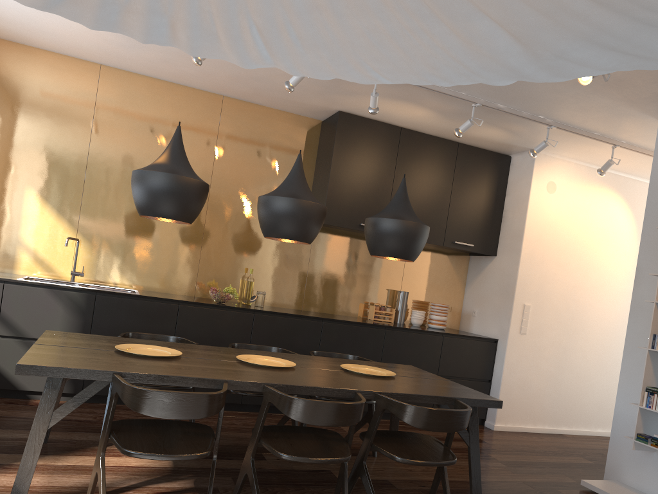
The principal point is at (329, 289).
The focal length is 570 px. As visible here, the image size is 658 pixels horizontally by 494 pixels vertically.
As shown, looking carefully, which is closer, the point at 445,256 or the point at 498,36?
the point at 498,36

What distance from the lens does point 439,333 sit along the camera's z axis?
548 cm

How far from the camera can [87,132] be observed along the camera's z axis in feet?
16.2

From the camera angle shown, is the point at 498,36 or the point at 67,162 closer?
the point at 498,36

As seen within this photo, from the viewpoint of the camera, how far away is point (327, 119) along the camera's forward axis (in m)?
5.51

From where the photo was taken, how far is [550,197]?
18.6ft

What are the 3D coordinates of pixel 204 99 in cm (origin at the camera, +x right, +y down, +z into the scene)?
(-116, -176, 525)

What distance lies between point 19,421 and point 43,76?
9.44 ft

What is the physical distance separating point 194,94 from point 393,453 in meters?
3.84

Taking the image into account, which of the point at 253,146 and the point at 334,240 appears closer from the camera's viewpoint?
the point at 253,146

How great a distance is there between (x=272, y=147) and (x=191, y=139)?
0.77 m

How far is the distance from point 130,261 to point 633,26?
5.07 meters

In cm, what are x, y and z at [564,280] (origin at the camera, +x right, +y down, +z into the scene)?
(240, -9, 580)

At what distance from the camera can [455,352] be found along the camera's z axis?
556cm

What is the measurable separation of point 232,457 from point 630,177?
198 inches

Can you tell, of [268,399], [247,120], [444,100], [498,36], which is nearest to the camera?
[498,36]

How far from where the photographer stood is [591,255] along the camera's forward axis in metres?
5.90

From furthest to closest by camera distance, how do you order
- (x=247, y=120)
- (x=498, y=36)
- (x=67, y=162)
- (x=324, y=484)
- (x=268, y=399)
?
(x=247, y=120), (x=67, y=162), (x=324, y=484), (x=268, y=399), (x=498, y=36)

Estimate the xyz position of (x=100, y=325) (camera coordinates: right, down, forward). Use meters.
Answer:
(-1.77, 0.28, 4.41)

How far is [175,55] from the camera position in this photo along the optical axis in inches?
176

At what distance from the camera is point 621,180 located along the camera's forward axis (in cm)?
598

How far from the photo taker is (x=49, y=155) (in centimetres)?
484

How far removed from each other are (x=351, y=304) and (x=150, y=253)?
80.7 inches
